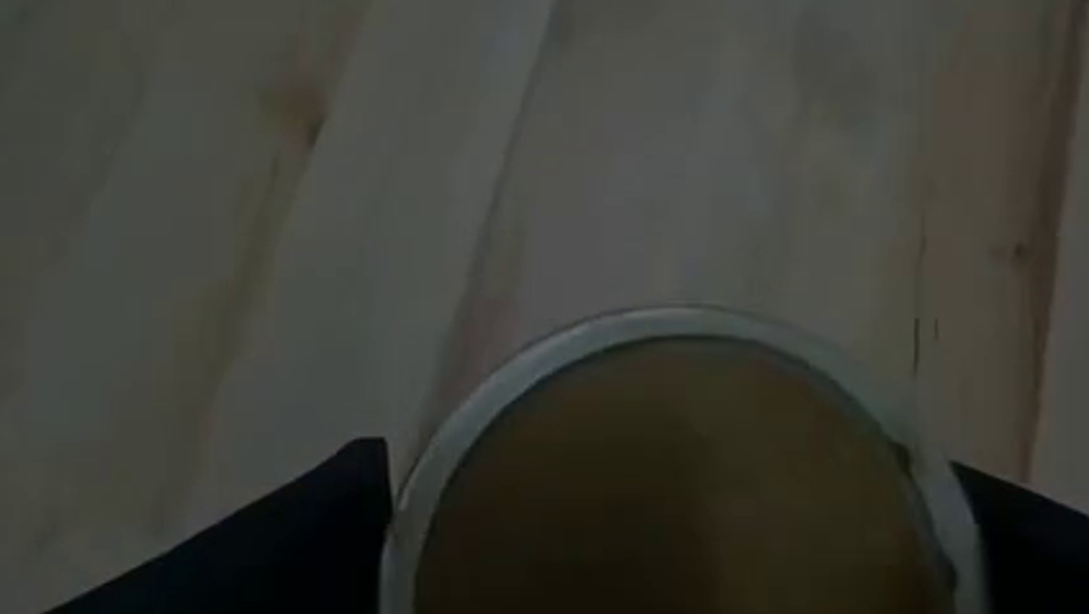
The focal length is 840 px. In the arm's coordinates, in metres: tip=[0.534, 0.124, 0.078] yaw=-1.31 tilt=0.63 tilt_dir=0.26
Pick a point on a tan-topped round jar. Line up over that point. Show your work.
Tan-topped round jar: at (679, 561)
Where the gripper would land: (650, 474)
Offset right in the image ~ 0.000 m
Offset up in the image ~ -0.011 m
Image right, in the arm's axes = (cos(yaw), sin(yaw)) = (cos(-1.31), sin(-1.31)) = (0.258, -0.966)
Image up, in the arm's axes = (-sin(yaw), cos(yaw)) = (0.966, 0.258)
Move = offset right * image right + offset up * image up = 0.000 * (0.258, -0.966) + (-0.011) * (0.966, 0.258) = (-0.011, -0.003) m
Goal = tip + move = (0.534, 0.124) + (-0.011, -0.003) = (0.523, 0.121) m
Length of the move = sqrt((-0.011)**2 + (-0.003)**2) = 0.011 m
Already lined up (within 0.02 m)? 0.011 < 0.02, so yes
